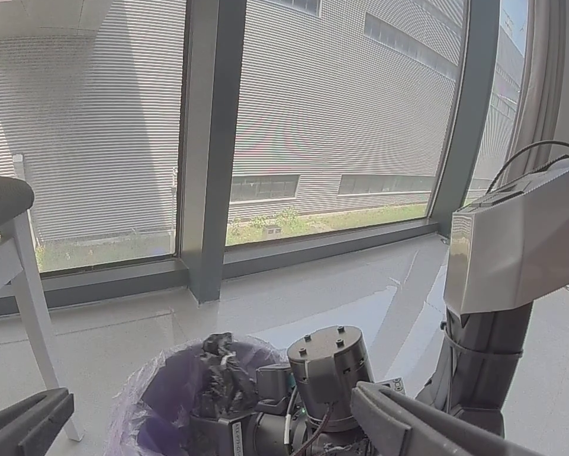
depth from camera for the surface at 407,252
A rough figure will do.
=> 1.4 m
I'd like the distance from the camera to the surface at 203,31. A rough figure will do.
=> 0.6 m
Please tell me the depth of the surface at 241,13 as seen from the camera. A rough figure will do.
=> 0.6 m
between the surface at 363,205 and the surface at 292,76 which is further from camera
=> the surface at 363,205
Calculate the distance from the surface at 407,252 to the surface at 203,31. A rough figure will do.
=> 1.2 m
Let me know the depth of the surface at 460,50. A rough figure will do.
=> 1.4 m
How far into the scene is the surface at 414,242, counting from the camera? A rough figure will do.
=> 1.5 m
